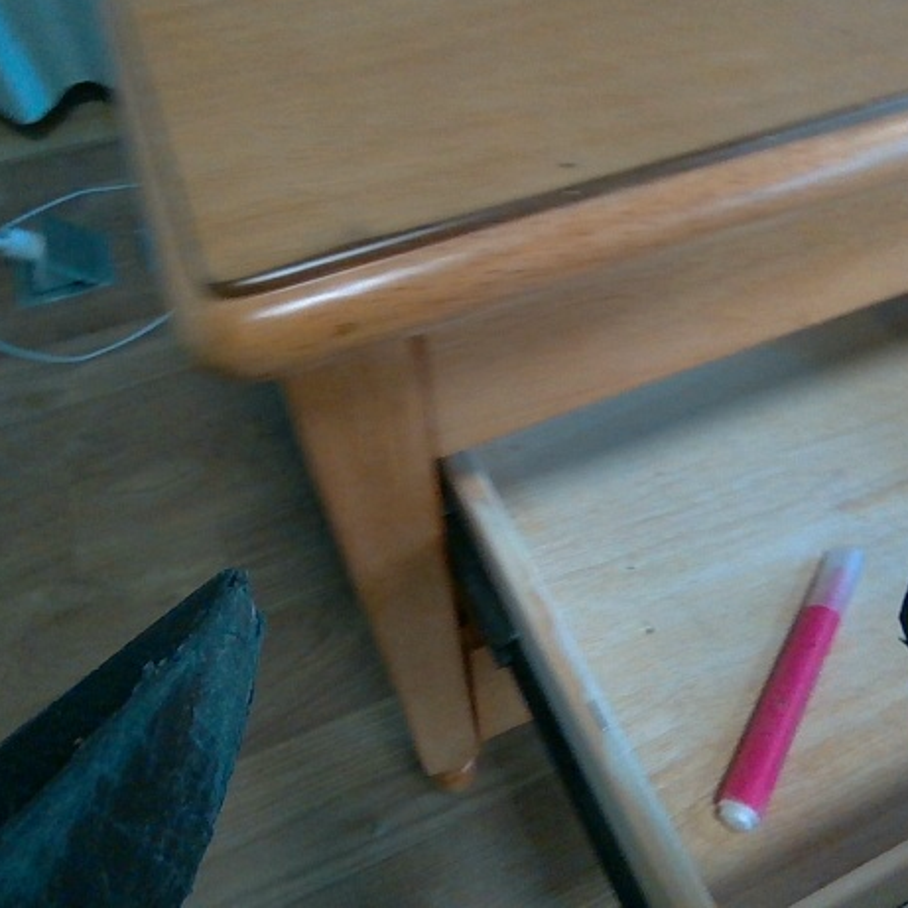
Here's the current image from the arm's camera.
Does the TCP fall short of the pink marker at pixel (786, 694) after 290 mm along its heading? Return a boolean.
false
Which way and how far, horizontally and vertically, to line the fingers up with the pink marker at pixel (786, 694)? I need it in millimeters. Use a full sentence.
For the TCP to aim directly at the pink marker at pixel (786, 694), the required in-plane correction is 109 mm to the right and 177 mm down.
